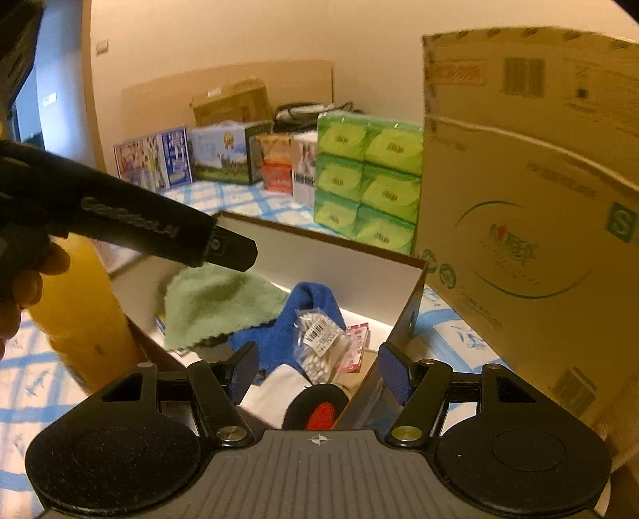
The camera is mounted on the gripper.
[request] How far is pixel 162,158 from where the picture was taken? I need it in centimeters. Just the number.
[reply] 91.3
[request] How far is pixel 515,315 from me, looking through this camera? I need it in centimeters. Just the number.
[reply] 30.3
[request] From the camera, how far is pixel 253,209? I need it in centimeters. Just the number.
[reply] 76.4
